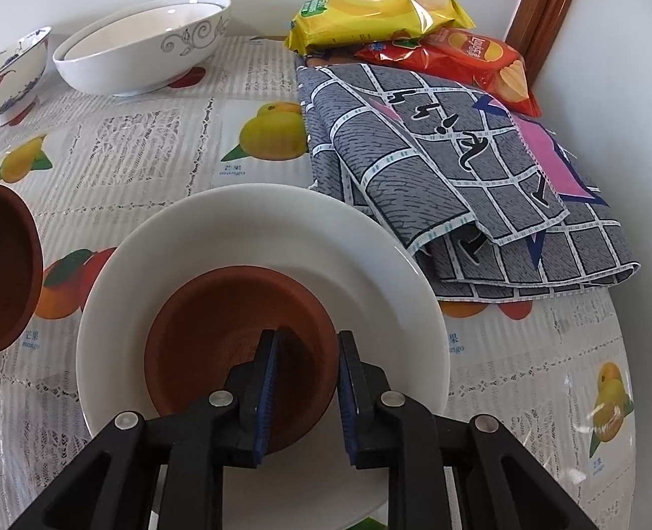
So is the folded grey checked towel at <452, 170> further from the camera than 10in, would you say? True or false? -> False.
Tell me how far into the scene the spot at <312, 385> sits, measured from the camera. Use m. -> 0.100m or so.
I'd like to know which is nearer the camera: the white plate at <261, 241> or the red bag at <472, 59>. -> The white plate is in front.
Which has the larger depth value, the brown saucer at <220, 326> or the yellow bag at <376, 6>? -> I'd go with the yellow bag.
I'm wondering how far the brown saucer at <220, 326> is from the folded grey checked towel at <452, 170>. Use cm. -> 16.0cm
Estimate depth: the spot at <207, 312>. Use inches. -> The spot at <207, 312> sits about 4.3in away.
